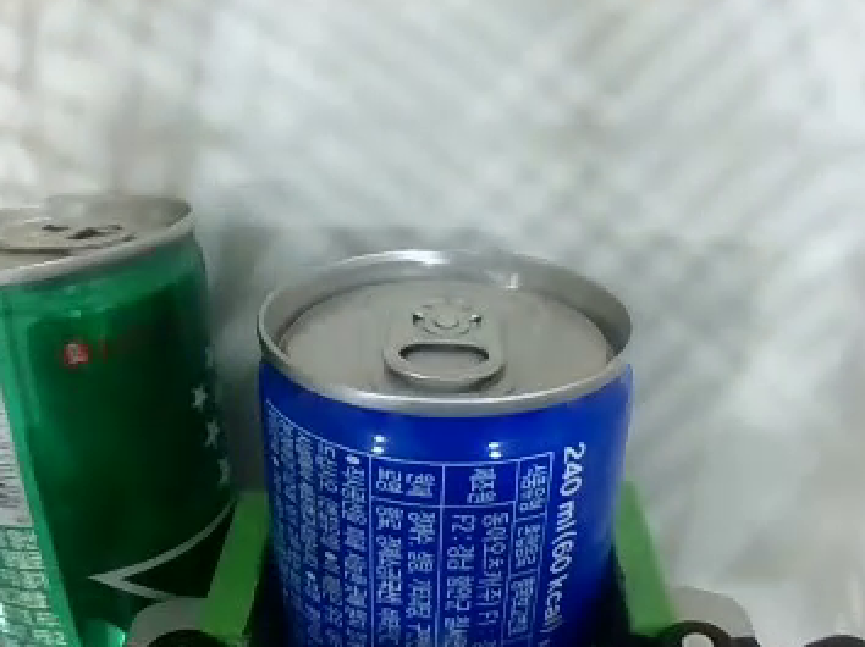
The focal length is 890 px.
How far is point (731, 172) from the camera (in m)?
0.145
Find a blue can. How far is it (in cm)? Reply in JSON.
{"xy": [448, 506], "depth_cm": 10.6}
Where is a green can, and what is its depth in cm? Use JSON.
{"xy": [59, 408], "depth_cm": 11.8}
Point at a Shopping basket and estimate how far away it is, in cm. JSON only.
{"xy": [587, 89], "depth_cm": 14.4}
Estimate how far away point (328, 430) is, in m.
0.109
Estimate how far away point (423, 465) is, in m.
0.105
